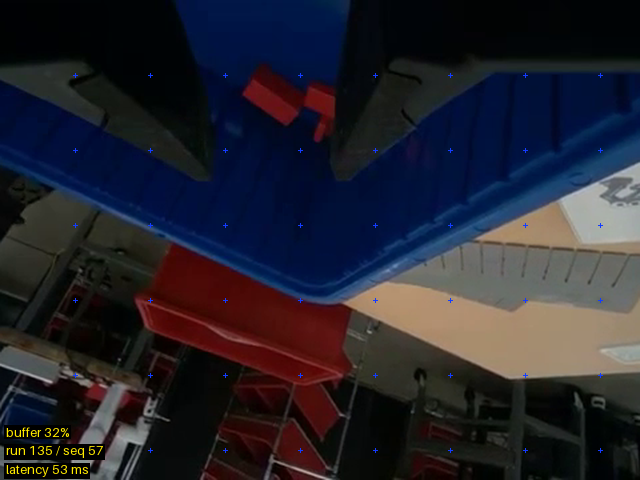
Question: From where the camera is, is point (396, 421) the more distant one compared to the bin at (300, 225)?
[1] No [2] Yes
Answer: 2

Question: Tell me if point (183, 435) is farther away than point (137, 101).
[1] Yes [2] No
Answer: 1

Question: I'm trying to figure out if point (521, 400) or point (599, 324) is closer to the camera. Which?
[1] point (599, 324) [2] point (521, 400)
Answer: 1

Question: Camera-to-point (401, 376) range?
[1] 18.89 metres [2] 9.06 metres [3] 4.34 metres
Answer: 3

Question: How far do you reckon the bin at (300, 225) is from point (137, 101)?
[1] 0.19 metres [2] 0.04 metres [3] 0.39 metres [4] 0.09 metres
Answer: 3

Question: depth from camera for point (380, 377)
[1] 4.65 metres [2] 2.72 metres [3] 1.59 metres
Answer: 1

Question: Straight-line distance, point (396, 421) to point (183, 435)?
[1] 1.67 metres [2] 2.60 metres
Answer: 2

